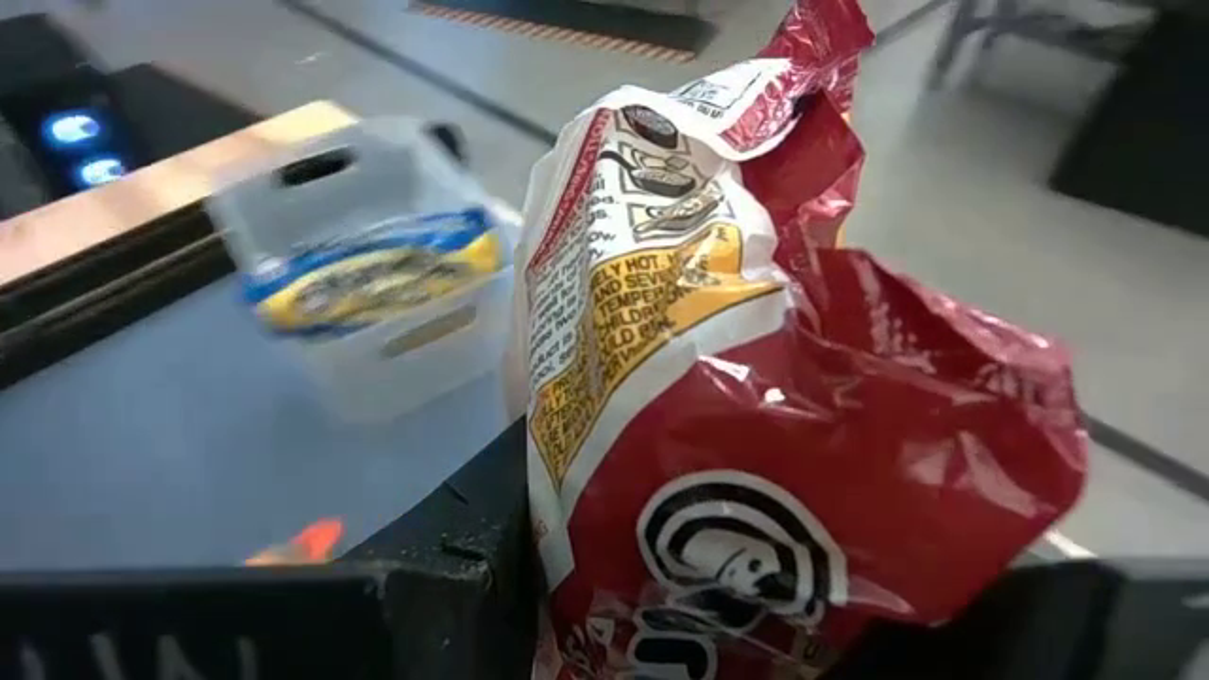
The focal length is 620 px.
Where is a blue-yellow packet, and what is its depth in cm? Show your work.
Location: (378, 284)
Opposite edges: (255, 311), (497, 238)
Apparent size = sqrt((497 - 255)**2 + (311 - 238)**2) = 253 px
Actual size ~ 11.5 cm
Depth = focal length * actual size / apparent size = 620 * 11.5 / 253 = 28.2 cm
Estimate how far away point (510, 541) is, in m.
0.068
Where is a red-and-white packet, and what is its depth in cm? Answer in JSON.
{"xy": [650, 605], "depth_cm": 6.9}
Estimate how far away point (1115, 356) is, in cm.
147.4
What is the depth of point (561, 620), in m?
0.075
